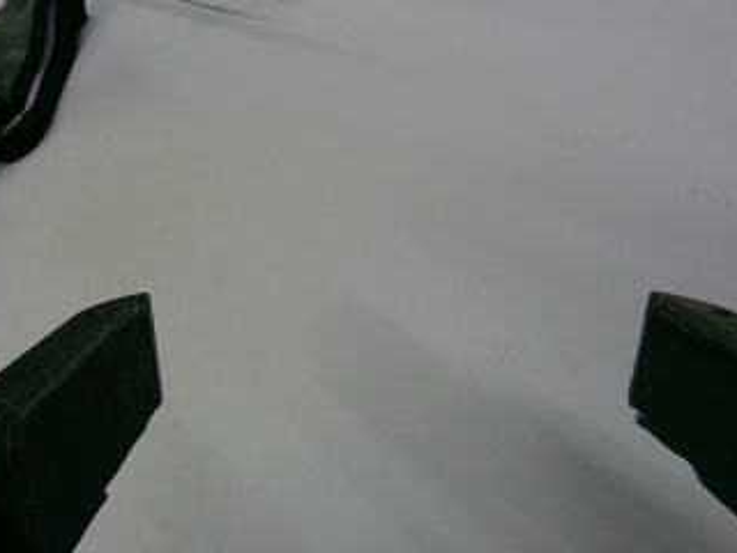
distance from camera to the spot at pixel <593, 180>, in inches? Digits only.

7

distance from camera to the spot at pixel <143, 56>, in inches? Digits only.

12

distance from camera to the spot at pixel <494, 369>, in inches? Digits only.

6

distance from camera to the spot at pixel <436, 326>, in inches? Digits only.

6

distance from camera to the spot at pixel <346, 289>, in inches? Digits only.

7

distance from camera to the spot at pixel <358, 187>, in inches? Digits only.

8

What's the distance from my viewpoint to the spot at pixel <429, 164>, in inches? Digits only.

8

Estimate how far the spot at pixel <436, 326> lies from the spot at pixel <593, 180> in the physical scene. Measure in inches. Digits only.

3

